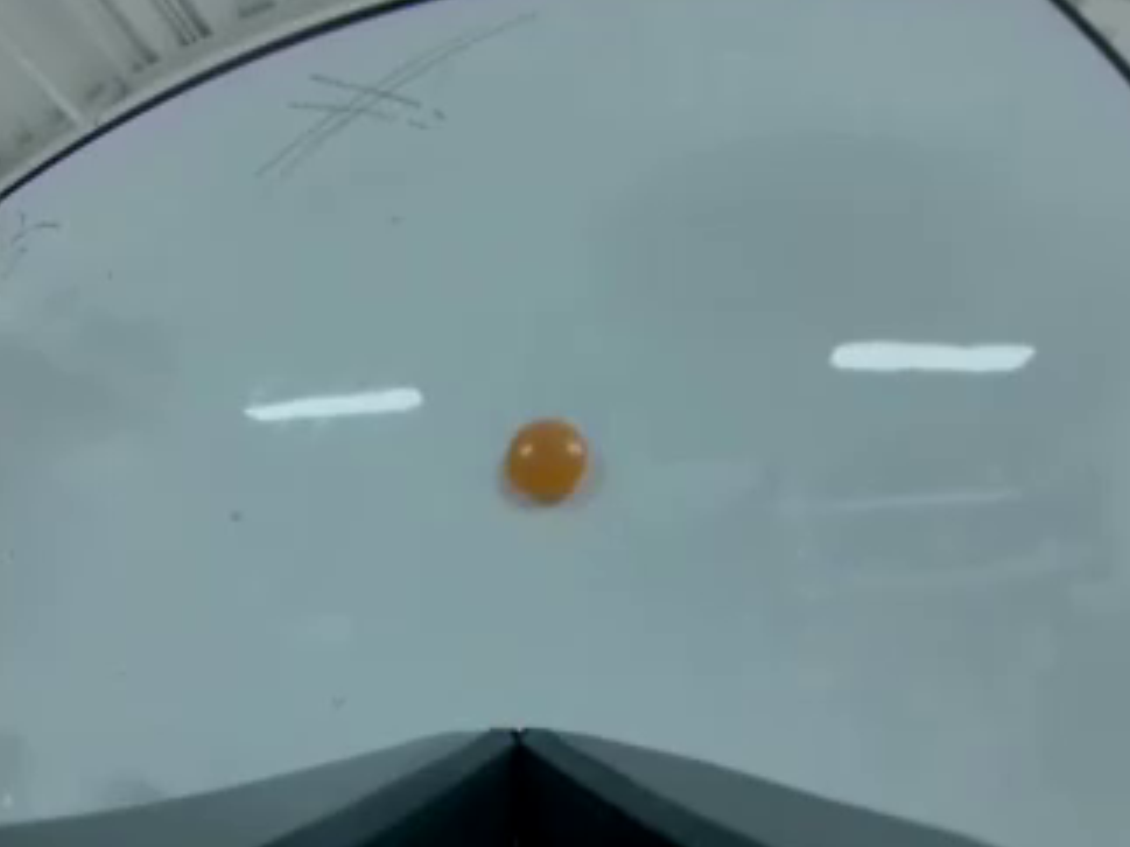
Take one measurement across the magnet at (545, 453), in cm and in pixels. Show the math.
Actual size ≈ 3.5 cm
Endpoints: (545, 418), (545, 505)
Apparent size = 505 − 418 = 87 px
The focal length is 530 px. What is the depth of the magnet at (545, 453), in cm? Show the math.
Distance from the camera = focal length × actual size / apparent size = 530 × 3.5 / 87 = 21.3 cm
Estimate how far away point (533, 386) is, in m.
0.22
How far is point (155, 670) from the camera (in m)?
0.21
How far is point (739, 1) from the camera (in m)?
0.31
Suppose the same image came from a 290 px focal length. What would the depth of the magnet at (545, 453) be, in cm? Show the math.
Distance from the camera = focal length × actual size / apparent size = 290 × 3.5 / 87 = 11.7 cm
